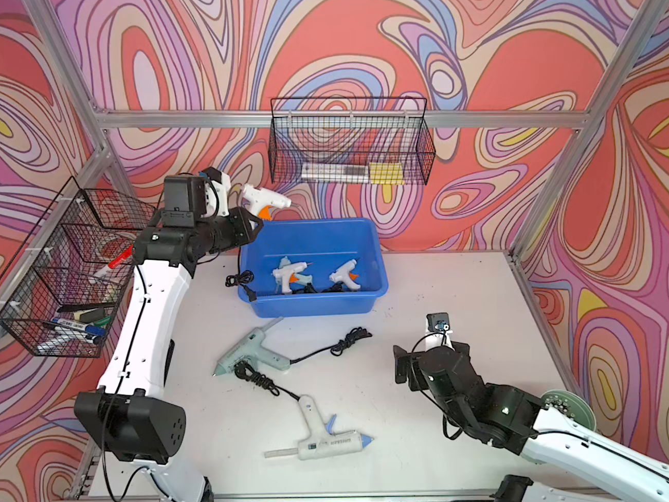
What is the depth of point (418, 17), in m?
0.787
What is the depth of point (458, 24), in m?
0.793
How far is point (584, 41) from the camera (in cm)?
80.9
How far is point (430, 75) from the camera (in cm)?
86.8
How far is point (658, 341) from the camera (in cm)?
73.8
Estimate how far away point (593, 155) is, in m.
0.931
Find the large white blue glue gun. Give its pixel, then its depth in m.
(320, 441), 0.815 m
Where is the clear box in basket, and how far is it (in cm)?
(340, 172), 83.7 cm
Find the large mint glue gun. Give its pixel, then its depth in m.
(253, 346), 0.980 m
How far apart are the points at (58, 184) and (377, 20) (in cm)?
74.2
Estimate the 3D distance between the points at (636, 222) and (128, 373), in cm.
99.2
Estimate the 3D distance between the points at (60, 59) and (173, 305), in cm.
66.9
